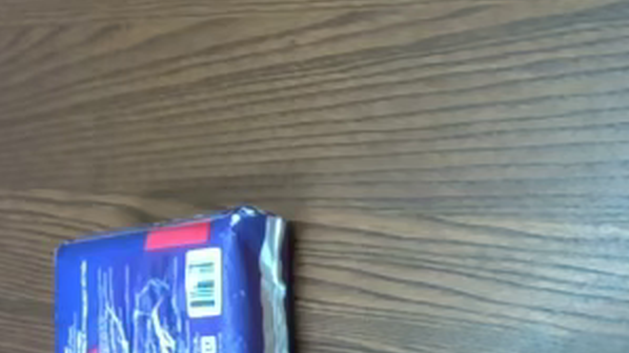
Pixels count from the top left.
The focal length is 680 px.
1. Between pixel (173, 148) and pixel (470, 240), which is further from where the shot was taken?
pixel (173, 148)
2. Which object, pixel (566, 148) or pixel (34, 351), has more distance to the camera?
pixel (34, 351)
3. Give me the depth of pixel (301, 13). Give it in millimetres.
428
